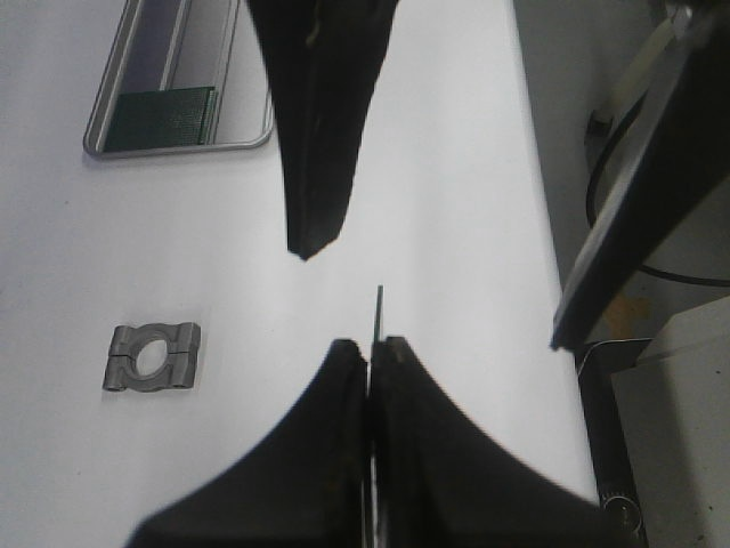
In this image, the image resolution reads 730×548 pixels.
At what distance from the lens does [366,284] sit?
1.137ft

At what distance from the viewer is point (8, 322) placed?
369 mm

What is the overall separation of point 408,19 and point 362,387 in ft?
1.30

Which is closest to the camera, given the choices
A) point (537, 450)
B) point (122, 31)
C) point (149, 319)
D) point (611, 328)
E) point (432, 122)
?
point (537, 450)

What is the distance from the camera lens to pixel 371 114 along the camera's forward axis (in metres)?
0.41

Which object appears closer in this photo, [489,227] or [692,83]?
[692,83]

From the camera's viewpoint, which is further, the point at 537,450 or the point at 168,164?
the point at 168,164

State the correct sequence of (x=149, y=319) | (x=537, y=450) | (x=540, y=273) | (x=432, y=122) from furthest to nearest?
1. (x=432, y=122)
2. (x=149, y=319)
3. (x=540, y=273)
4. (x=537, y=450)

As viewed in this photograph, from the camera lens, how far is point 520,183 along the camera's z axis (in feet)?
1.20

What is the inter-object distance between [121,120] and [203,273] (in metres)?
0.16

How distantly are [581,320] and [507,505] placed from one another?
69 mm

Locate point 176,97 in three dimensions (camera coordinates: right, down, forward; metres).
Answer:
(-0.148, -0.118, 0.438)

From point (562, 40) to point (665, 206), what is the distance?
1435 millimetres

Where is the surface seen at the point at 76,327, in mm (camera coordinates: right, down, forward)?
(-185, 50, 361)

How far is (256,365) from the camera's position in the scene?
33.2cm

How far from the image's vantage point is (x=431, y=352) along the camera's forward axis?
0.32 m

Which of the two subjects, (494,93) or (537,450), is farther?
(494,93)

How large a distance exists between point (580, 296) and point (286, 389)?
0.23 m

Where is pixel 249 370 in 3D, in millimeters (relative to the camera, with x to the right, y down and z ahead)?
(-69, 72, 332)

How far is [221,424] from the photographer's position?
319mm

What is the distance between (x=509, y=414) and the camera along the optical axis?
0.983ft

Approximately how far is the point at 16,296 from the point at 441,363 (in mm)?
286

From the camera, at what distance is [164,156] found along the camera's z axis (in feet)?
1.36
